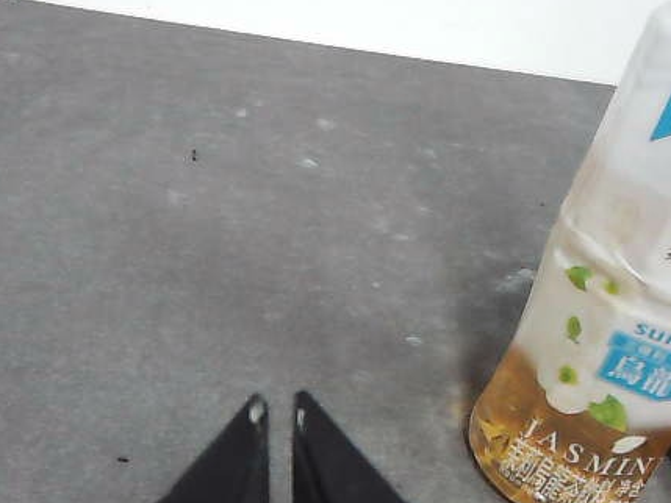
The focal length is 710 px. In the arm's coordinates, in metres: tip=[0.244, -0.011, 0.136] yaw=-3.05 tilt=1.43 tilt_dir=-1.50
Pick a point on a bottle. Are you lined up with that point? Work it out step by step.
Bottle: pixel (651, 291)
Spot straight below the gripper: below the image
Offset right in the image ≈ 0.101 m
Offset up in the image ≈ 0.072 m
Image right, in the arm's axes = (cos(yaw), sin(yaw)) = (cos(-3.05), sin(-3.05)) = (-0.996, -0.091)
Image up, in the arm's axes = (-sin(yaw), cos(yaw)) = (0.091, -0.996)
Move = offset right * image right + offset up * image up = 0.101 * (-0.996, -0.091) + 0.072 * (0.091, -0.996) = (-0.094, -0.081) m
Goal = tip + move = (0.244, -0.011) + (-0.094, -0.081) = (0.150, -0.092) m
Distance to move = sqrt((-0.094)^2 + (-0.081)^2) = 0.124 m
Lined up (within 0.02 m)? 0.124 >= 0.02, so no
